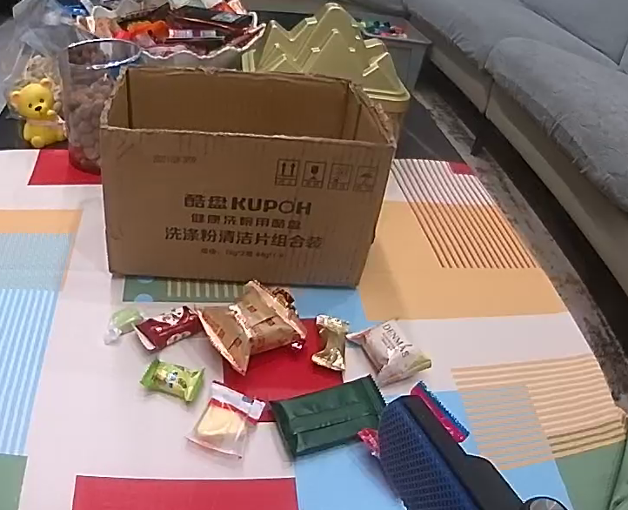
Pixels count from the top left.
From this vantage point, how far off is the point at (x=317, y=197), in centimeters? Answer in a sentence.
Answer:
The range from the camera to the point at (x=317, y=197) is 43.0 cm.
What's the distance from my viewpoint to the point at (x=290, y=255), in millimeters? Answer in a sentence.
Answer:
The distance between the lens and the point at (x=290, y=255) is 466 mm.
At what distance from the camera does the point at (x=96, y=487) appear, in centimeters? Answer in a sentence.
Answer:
Along the camera's viewing axis, the point at (x=96, y=487) is 31.1 cm out.
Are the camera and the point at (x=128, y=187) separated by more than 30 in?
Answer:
No
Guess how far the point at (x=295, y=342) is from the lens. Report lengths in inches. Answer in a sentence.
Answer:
From where the picture was taken, the point at (x=295, y=342) is about 17.1 in away.
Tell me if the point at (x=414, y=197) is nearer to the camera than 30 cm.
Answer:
No
